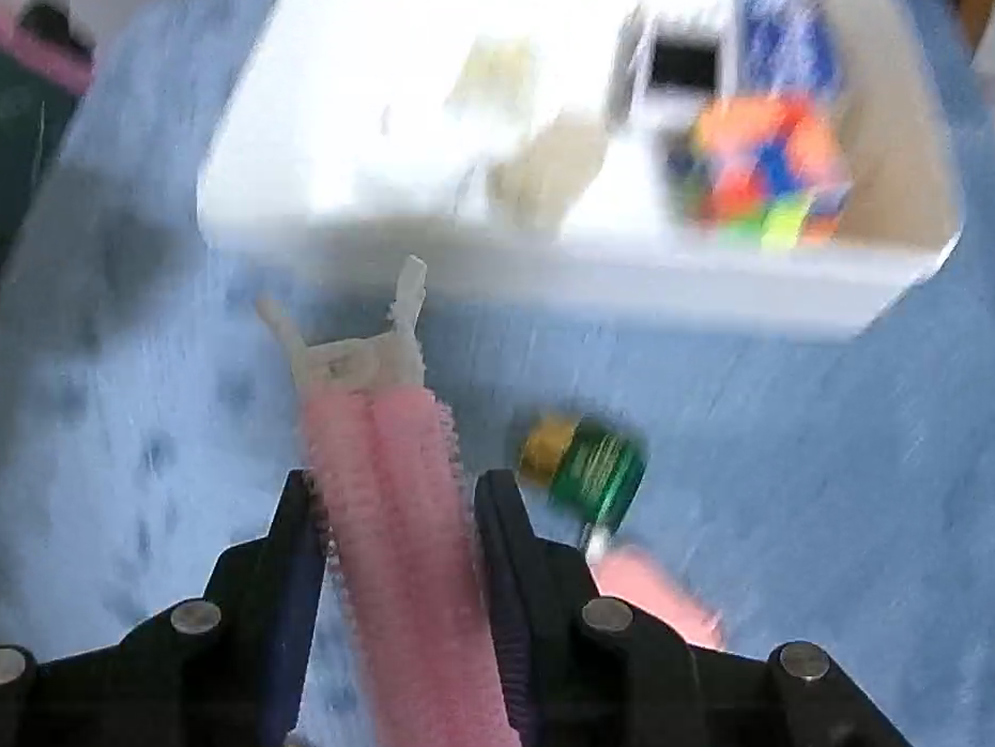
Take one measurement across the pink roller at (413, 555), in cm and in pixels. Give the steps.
Actual size ~ 2.3 cm
Edges: (341, 575), (472, 540)
Apparent size = sqrt((472 - 341)**2 + (575 - 540)**2) = 136 px
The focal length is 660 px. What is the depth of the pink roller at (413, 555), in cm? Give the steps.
Depth = focal length * actual size / apparent size = 660 * 2.3 / 136 = 11.2 cm
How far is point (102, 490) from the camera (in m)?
0.327
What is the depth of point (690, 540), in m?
0.231
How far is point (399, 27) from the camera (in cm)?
39.1
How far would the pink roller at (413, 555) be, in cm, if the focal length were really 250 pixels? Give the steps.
Depth = focal length * actual size / apparent size = 250 * 2.3 / 136 = 4.2 cm
